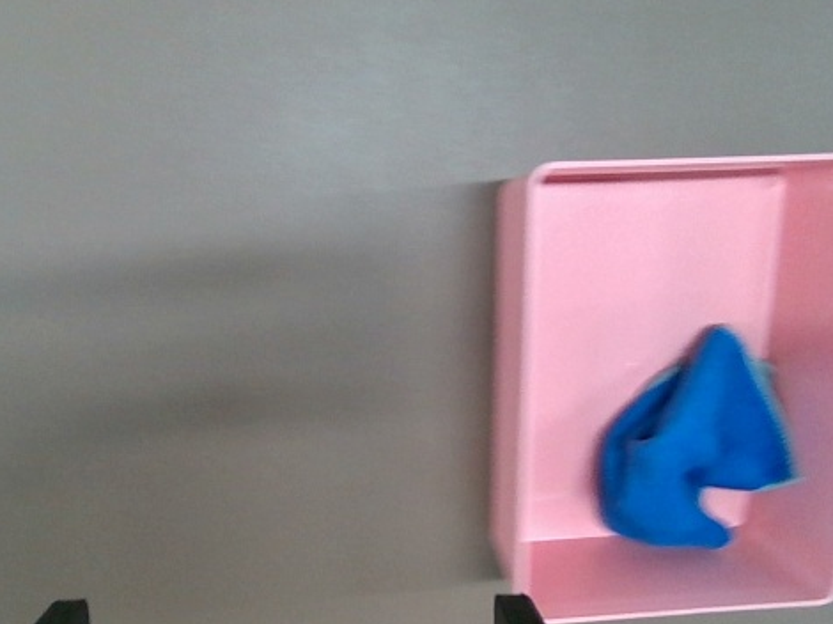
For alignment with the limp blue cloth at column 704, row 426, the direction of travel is right.
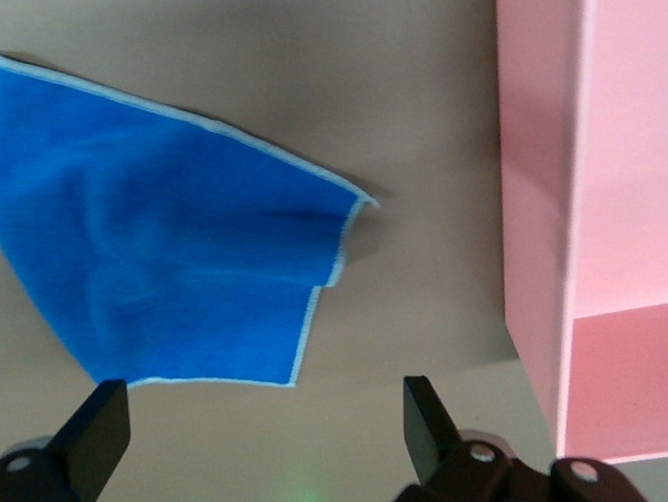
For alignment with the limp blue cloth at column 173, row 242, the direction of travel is left.
